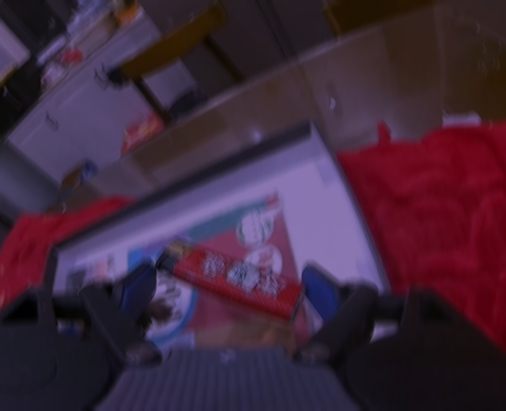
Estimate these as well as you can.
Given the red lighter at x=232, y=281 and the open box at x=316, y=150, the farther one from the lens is the open box.
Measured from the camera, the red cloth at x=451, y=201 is 17 centimeters away.
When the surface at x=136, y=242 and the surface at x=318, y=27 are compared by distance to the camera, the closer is the surface at x=136, y=242.
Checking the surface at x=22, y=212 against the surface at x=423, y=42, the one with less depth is the surface at x=423, y=42.
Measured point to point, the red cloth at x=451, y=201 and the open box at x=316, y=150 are 11 centimeters apart.
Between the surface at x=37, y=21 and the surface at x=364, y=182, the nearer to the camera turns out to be the surface at x=364, y=182.
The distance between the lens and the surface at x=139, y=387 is 4 centimeters.
